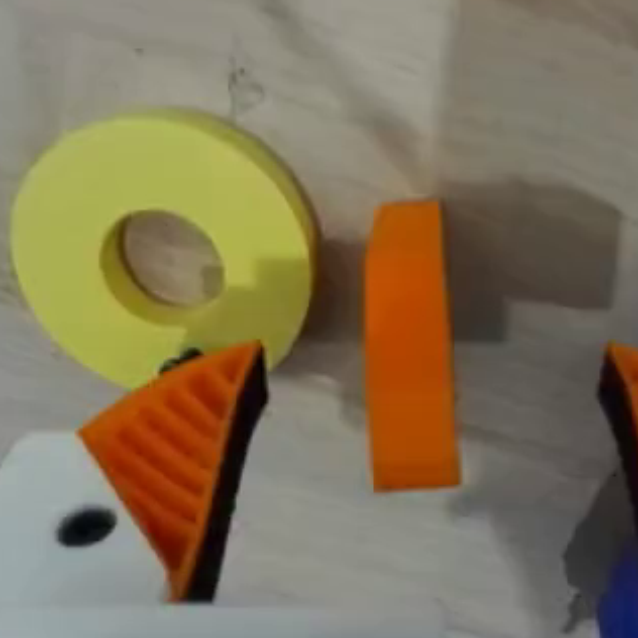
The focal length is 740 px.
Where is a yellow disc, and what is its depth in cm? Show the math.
Pixel: (160, 160)
Opposite edges: (16, 269), (311, 222)
Size in pixels = sqrt((311 - 16)^2 + (269 - 222)^2) = 299 px
Real size ≈ 9.0 cm
Depth = focal length * real size / size in pixels = 740 * 9.0 / 299 = 22.3 cm
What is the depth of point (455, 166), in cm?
22.2
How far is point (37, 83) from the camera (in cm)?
21.2
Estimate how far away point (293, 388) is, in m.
0.26
